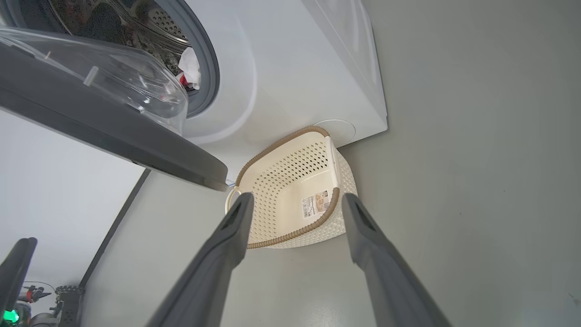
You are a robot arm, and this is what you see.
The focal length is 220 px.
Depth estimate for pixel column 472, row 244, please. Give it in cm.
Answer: About 34.7cm.
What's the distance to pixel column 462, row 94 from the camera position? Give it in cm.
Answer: About 42.7cm.
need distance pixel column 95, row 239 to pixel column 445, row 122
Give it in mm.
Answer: About 2101mm.
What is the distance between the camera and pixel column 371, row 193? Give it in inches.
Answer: About 19.6in.
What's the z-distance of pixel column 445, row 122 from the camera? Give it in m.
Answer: About 0.433m.
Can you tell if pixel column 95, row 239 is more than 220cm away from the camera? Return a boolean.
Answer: False
